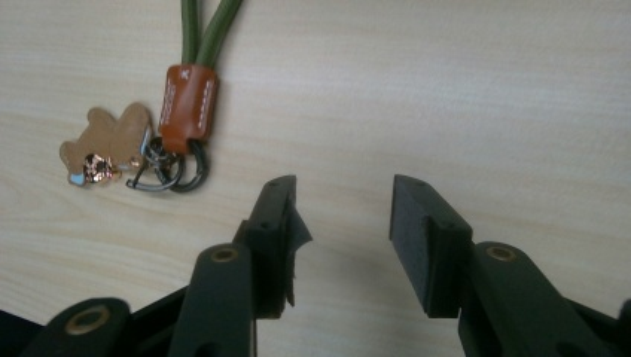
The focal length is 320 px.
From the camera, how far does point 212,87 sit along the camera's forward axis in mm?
154

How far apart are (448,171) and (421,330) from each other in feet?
0.219

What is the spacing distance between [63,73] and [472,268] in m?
0.234

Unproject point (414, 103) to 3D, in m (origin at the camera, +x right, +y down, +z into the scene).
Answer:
(0.042, -0.032, 0.138)

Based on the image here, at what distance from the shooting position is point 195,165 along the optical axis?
0.532ft

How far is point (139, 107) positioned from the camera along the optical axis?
6.57 inches

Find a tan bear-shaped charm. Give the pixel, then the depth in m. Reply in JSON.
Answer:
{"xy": [104, 146], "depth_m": 0.171}

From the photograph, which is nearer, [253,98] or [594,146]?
[594,146]

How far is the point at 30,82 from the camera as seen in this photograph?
0.644 feet

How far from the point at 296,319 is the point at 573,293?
0.110 metres

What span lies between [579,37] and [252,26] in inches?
5.46

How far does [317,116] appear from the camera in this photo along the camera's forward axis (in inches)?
5.85

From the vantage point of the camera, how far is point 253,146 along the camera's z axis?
0.156 meters

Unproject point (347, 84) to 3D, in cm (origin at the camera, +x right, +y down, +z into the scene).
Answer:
(1.5, -4.2, 14.6)

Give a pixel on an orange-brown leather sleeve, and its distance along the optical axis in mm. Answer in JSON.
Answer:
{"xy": [189, 101], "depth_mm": 150}

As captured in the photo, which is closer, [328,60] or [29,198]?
[328,60]

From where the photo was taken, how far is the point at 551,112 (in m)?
0.124

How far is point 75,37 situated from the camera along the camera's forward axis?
0.620 feet

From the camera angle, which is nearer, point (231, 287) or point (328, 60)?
point (231, 287)
